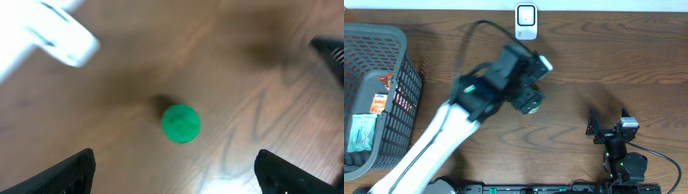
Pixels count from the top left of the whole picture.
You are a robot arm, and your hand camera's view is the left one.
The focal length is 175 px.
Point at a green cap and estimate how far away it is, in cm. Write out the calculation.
Location: (181, 123)
Edge pixels: (161, 124), (200, 124)
Size in the image = 200 − 161 = 39 px
Actual size ≈ 6.7 cm
Depth = focal length × actual size ÷ size in the image = 175 × 6.7 ÷ 39 = 30.1 cm
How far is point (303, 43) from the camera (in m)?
0.39
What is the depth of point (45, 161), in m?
0.39
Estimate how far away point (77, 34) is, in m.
0.38
